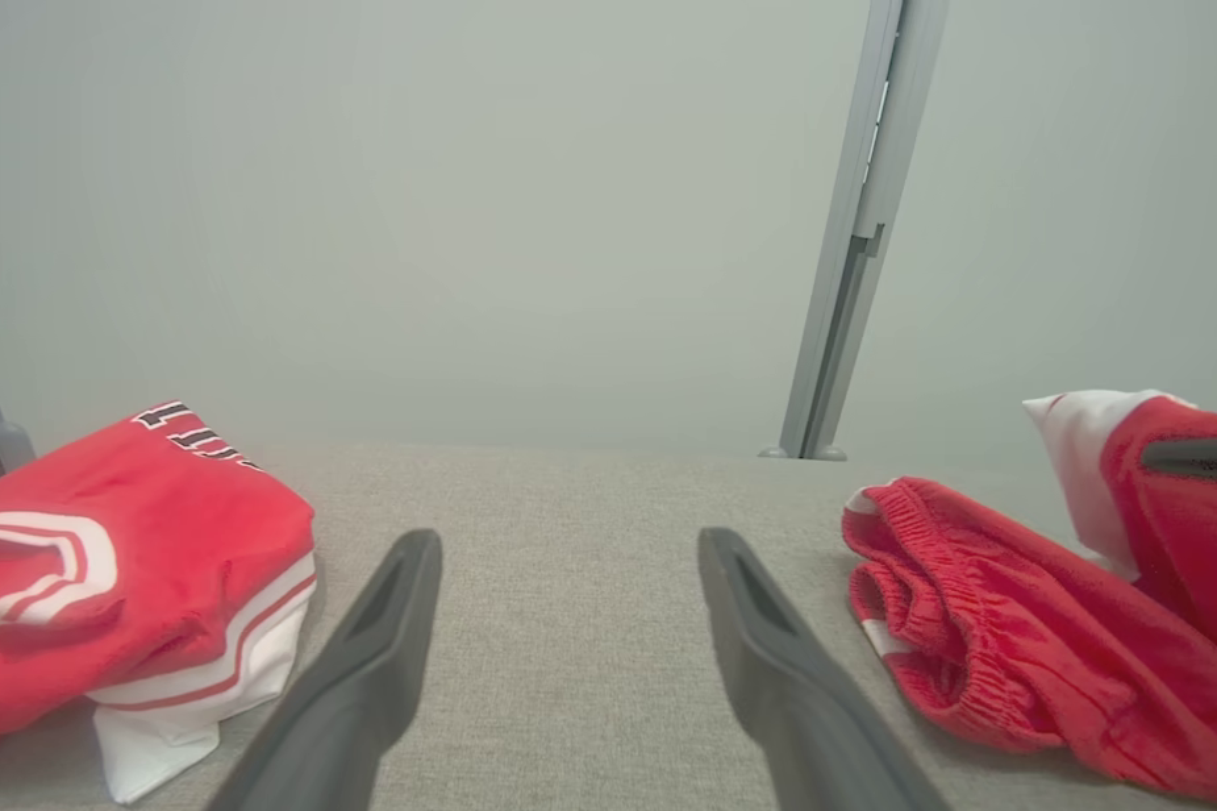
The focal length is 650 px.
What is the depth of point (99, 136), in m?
0.625
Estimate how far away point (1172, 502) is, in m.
0.224
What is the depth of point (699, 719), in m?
0.243
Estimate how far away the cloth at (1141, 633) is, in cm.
22.8
